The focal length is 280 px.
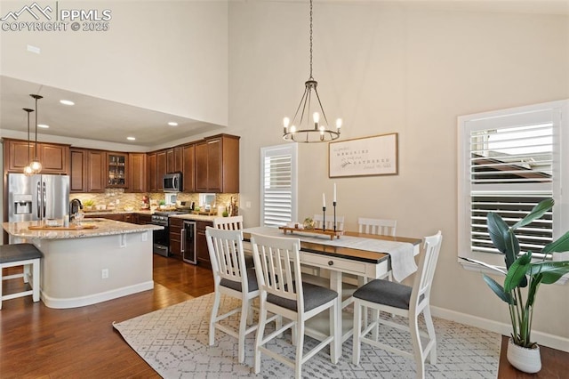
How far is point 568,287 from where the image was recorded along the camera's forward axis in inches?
99.3

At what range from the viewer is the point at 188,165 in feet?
20.3

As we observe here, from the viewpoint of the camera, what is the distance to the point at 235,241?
2.38m

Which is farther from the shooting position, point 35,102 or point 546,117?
point 35,102

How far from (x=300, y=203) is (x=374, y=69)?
7.05 ft

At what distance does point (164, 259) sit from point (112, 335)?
3.24 m

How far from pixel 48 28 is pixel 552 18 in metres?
5.45

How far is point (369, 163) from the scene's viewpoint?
3680 mm

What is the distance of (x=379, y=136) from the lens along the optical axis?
358 centimetres

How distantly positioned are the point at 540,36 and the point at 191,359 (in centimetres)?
425

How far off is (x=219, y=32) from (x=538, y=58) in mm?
4992

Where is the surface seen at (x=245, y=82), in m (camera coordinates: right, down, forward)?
(-0.73, -2.01, 5.29)

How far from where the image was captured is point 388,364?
2.34 meters

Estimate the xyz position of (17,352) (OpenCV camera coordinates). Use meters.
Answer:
(-2.36, 1.44, 2.48)

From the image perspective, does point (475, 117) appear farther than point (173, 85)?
No

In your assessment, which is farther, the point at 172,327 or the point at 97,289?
the point at 97,289

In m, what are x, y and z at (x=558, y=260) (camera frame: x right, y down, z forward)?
(2.43, 0.63, 2.50)

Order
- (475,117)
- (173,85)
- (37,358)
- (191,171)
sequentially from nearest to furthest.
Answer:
(37,358)
(475,117)
(173,85)
(191,171)

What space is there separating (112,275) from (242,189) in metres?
2.54

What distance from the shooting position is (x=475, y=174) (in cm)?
291

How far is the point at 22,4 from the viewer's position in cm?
334

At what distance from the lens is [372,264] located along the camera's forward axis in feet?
7.05

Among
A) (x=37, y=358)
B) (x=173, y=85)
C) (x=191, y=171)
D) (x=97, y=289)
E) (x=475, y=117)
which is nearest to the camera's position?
(x=37, y=358)
